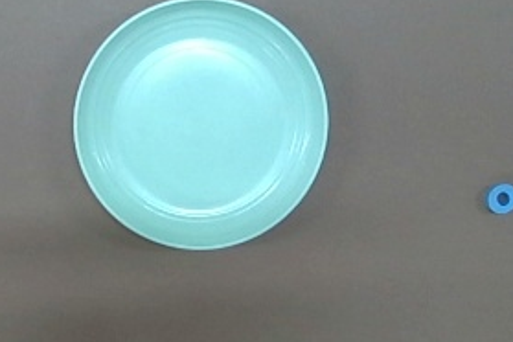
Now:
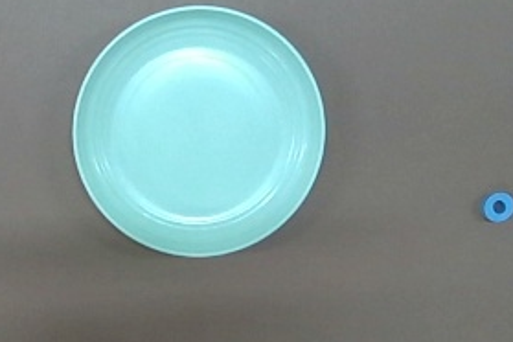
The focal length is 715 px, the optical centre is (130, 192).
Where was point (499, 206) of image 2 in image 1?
[503, 198]
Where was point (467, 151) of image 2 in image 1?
[471, 143]
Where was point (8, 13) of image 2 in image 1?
[8, 5]
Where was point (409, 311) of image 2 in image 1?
[412, 303]
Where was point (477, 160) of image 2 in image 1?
[481, 152]
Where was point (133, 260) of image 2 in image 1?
[135, 253]
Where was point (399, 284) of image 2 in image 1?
[403, 276]
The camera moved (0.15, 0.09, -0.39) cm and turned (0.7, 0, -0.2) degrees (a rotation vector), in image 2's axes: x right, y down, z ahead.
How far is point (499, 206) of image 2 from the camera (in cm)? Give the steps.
Same point in image 1: (503, 198)
Lens distortion: small
With the camera's turn undone = (503, 198) rotated by (-0.7, 0, 0.2) degrees = (503, 208)
Disparity in x = 503 - 499 = 4 px, too small to triangulate
Depth by eye ≈ 58.5 cm
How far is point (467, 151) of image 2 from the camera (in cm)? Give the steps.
Same point in image 1: (471, 143)
Lens distortion: small
With the camera's turn undone = (471, 143) rotated by (-0.7, 0, 0.2) degrees = (471, 153)
Disparity in x = 471 - 467 = 4 px, too small to triangulate
Depth by eye ≈ 58.2 cm
